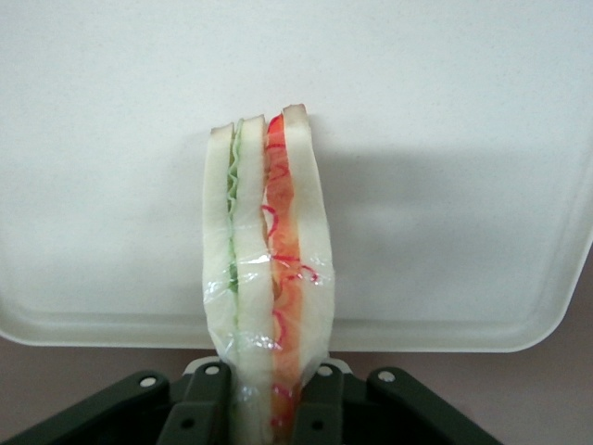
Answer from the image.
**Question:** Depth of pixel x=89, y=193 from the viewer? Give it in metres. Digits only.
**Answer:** 0.204

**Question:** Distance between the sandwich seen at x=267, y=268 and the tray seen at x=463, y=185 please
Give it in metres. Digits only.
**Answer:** 0.145

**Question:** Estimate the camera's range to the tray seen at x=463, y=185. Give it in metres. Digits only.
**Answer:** 0.213

